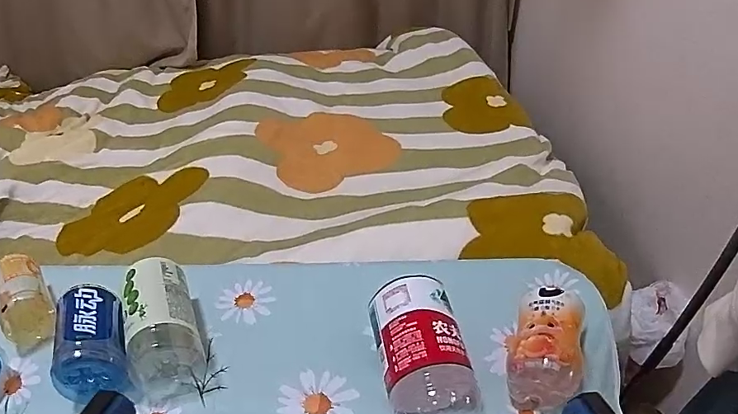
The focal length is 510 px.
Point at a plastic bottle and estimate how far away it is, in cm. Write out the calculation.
Location: (424, 361)
Endpoints: (383, 378), (467, 354)
Size in pixels = √((467 - 383)² + (378 - 354)²) = 87 px
Real size ≈ 6.1 cm
Distance from the camera = focal length · real size / size in pixels = 510 · 6.1 / 87 = 35.8 cm
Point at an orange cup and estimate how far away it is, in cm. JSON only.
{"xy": [545, 349], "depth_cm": 34.1}
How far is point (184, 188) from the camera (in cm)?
88.3
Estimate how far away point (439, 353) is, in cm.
34.1
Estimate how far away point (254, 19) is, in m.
1.470
